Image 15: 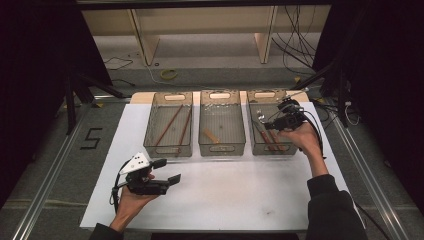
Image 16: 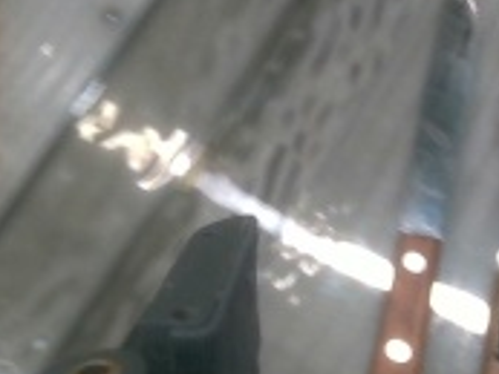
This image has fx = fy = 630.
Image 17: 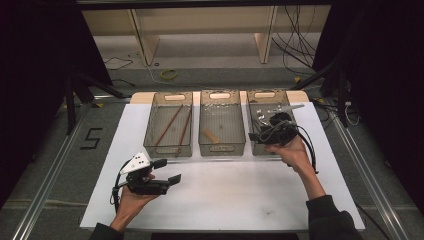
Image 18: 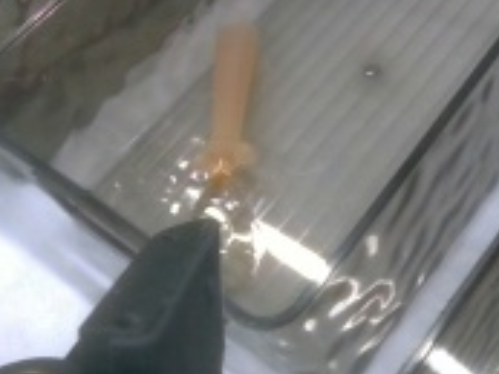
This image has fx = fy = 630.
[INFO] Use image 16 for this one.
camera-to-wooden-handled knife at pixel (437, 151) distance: 8 in
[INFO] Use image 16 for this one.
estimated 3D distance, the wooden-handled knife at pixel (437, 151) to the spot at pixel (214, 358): 6 in
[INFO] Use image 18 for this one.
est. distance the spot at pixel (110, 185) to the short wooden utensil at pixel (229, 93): 3 in
